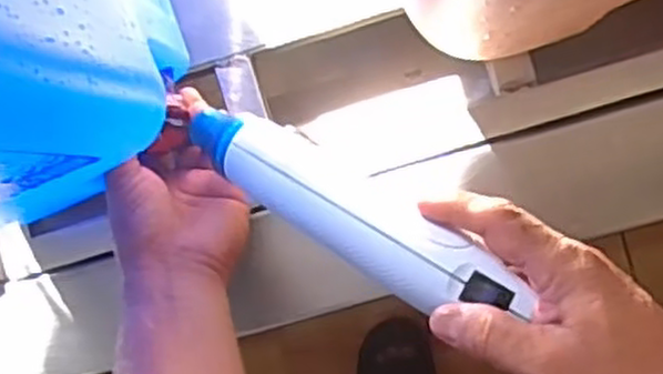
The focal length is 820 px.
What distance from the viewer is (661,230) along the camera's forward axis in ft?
3.884

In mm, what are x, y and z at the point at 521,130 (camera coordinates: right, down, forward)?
(122, -37, 538)

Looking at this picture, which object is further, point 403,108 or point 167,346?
point 403,108

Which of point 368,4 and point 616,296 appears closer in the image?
point 616,296

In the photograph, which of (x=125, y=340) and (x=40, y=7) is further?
(x=125, y=340)

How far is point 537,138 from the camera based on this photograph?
53.8 centimetres

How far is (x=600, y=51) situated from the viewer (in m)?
0.554

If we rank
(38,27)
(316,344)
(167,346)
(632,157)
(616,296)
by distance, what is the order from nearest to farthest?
(38,27)
(616,296)
(167,346)
(632,157)
(316,344)

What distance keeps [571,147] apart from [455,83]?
91 mm

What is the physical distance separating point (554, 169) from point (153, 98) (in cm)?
27.3

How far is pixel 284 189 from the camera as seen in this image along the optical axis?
1.406 feet

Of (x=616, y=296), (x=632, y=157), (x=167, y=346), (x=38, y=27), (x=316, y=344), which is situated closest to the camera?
(x=38, y=27)

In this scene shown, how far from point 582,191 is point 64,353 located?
0.372m

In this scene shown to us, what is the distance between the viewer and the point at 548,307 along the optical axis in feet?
1.173

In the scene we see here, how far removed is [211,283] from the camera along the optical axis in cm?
45.5

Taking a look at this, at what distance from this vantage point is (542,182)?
54.1 centimetres

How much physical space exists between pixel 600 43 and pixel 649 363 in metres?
0.279

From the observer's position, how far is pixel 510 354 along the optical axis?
0.349 m

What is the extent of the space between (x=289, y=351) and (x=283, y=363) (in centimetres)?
2.0

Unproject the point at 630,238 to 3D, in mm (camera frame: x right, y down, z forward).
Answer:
(415, 71, 1173)

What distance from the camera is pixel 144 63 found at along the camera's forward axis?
0.383 m

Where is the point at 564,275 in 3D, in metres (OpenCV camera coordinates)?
(0.099, 0.038, 0.355)

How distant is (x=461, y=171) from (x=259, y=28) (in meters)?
0.165
